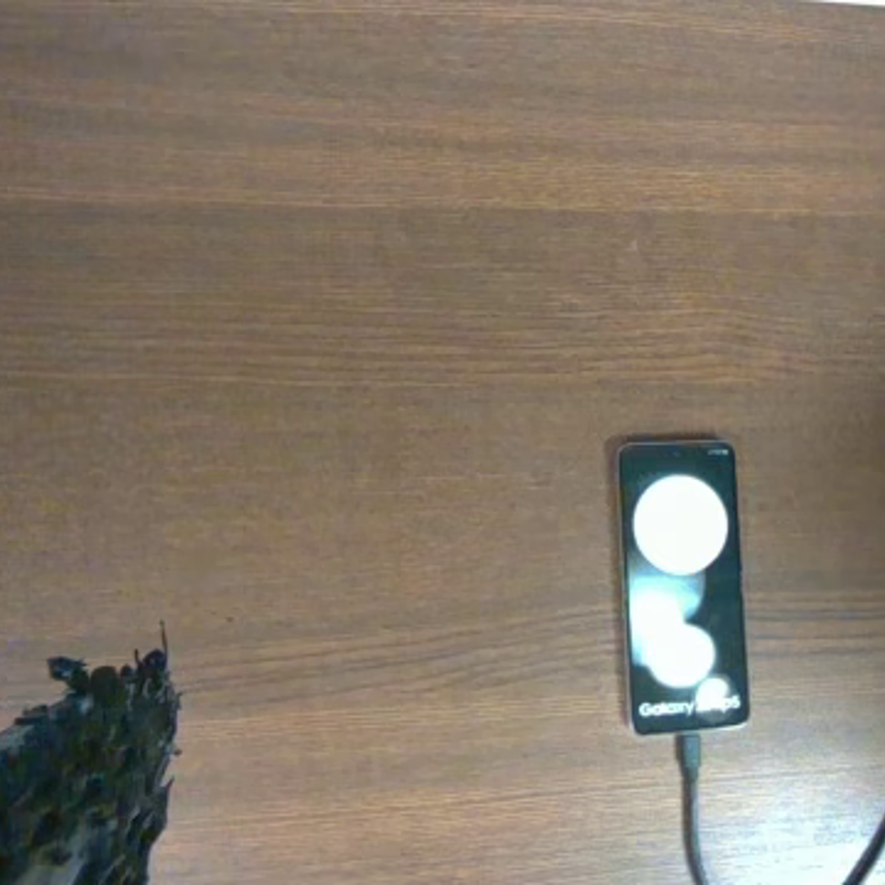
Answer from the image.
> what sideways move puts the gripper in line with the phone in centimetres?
right 7.1 centimetres
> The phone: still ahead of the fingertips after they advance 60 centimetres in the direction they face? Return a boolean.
false
